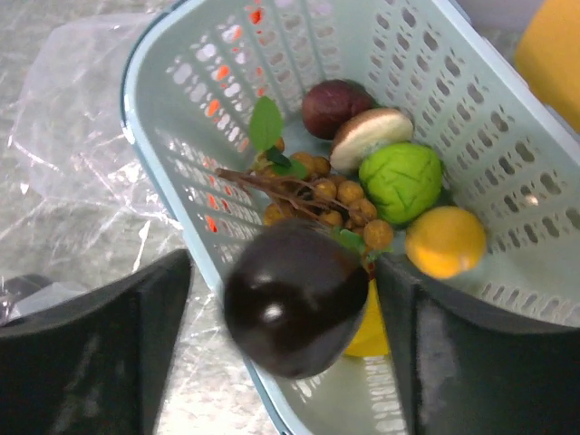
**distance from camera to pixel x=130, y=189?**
In camera coordinates, pixel x=130, y=189 has a depth of 40.4 cm.

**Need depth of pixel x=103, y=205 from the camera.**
Seen from the camera, pixel x=103, y=205 lies at a depth of 40.8 cm.

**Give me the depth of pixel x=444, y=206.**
In this image, the depth of pixel x=444, y=206 is roughly 31.3 cm.

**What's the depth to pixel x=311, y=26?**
The distance from the camera to pixel x=311, y=26 is 27.2 cm.

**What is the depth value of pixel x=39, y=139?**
The camera depth at pixel x=39, y=139 is 44.1 cm.

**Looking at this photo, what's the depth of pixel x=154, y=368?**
The camera's distance to pixel x=154, y=368 comes out to 11.2 cm.

